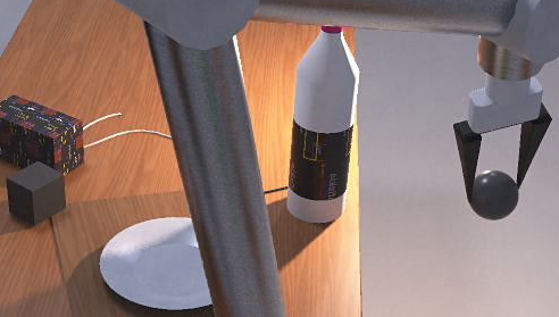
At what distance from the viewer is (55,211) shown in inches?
63.27

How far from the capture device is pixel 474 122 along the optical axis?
3.679ft

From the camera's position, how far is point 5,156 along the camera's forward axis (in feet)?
5.645

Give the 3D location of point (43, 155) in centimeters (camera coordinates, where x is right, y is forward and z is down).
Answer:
(-35.5, 167.2, -0.5)

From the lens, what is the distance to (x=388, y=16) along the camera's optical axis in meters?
0.899

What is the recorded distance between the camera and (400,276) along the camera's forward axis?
2743mm

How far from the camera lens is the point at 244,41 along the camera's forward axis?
6.998ft

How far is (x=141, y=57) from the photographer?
205.1cm

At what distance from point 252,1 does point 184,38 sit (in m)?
0.061

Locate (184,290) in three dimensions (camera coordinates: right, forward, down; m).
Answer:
(-0.127, 1.473, 0.176)

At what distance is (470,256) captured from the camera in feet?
9.292

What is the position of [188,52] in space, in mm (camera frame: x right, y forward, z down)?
(-67, 810, -77)

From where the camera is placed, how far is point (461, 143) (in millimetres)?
1136
